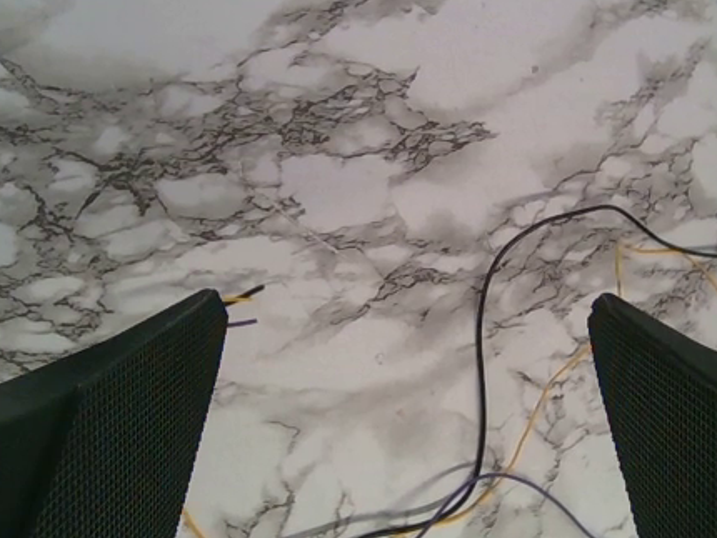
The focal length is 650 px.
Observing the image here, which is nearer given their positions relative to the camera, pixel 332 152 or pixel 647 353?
pixel 647 353

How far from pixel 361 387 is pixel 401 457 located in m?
0.04

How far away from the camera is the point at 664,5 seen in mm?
425

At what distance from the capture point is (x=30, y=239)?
11.41 inches

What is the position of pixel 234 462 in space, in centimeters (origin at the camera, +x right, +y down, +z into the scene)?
(-5.3, 8.3, 29.3)

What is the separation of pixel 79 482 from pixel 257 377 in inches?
8.35

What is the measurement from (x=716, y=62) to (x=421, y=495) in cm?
35.3

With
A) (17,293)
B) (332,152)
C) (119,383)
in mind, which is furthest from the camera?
(332,152)

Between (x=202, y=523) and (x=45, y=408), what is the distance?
8.60 inches

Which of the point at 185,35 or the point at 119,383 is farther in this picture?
the point at 185,35

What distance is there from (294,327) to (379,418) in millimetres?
59

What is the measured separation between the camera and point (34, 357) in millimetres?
281

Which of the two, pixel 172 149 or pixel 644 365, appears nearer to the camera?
pixel 644 365

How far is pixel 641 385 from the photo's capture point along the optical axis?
0.12m

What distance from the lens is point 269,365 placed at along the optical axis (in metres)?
0.30

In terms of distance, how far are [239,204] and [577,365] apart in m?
0.20

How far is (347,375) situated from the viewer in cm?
31.4

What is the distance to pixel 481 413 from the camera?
0.33 m

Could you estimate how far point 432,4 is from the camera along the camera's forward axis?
372 millimetres

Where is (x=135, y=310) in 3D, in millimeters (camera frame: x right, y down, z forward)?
(-96, 18, 295)

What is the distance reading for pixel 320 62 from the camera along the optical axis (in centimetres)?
34.4

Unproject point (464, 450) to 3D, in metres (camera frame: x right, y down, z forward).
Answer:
(0.052, 0.088, 0.321)

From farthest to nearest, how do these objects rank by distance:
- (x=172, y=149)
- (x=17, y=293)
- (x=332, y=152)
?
(x=332, y=152) → (x=172, y=149) → (x=17, y=293)
